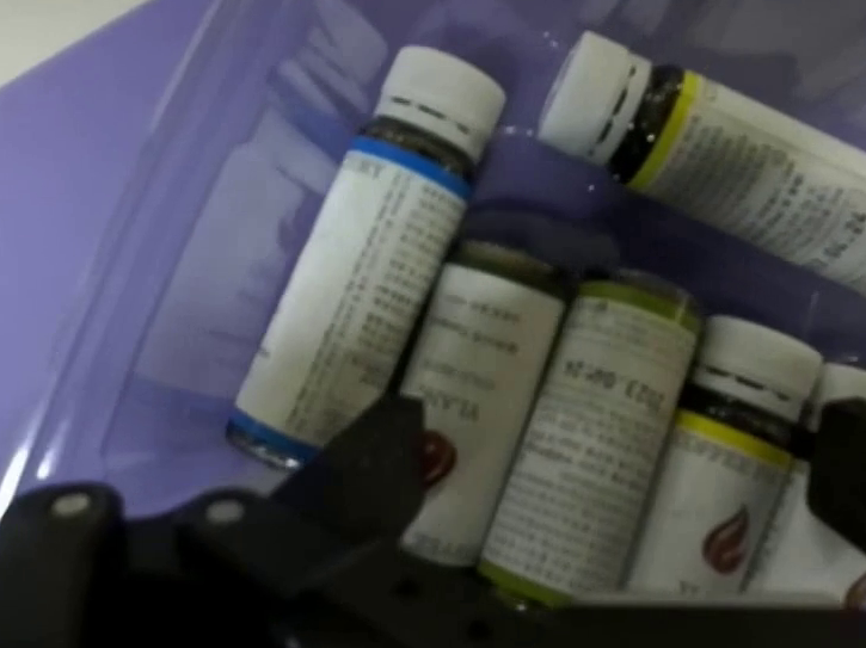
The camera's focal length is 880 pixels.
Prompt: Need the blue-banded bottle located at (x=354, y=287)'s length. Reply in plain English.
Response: I make the blue-banded bottle located at (x=354, y=287) about 78mm.

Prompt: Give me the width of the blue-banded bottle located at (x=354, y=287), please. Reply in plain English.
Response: roughly 23mm

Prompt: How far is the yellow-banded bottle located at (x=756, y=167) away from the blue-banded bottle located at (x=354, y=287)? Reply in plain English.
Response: 75mm or so.

